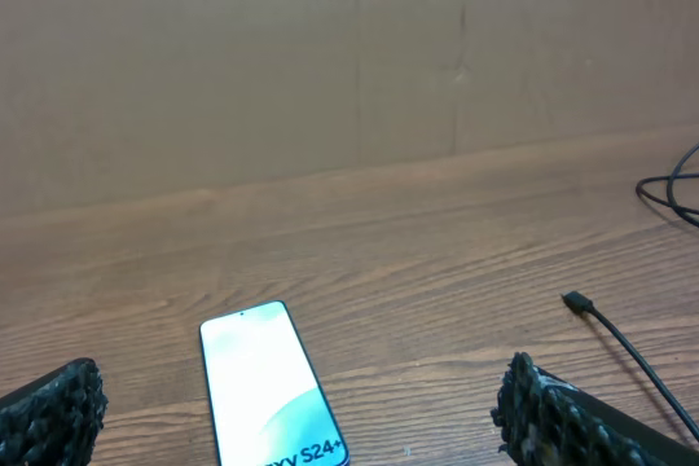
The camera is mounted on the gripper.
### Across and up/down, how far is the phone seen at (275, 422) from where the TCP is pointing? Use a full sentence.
The horizontal and vertical correction to target the phone is 21 mm to the left and 151 mm down.

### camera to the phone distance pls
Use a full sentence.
Relative to the camera, the phone sits at a depth of 265 mm.

